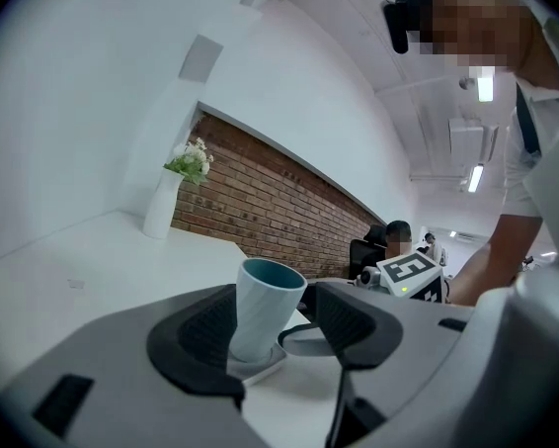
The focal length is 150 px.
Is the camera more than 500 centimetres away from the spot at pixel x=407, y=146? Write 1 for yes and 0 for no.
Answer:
0
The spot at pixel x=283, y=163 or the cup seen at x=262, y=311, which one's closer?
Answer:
The cup seen at x=262, y=311 is closer.
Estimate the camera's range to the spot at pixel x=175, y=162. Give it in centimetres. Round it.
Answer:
Close to 42 centimetres.
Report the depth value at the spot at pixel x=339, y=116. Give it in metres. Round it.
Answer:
Estimated at 1.10 metres.
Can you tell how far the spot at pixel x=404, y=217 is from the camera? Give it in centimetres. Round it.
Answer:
Somewhere near 264 centimetres.
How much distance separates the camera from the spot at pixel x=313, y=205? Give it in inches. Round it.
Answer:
I'd estimate 52 inches.
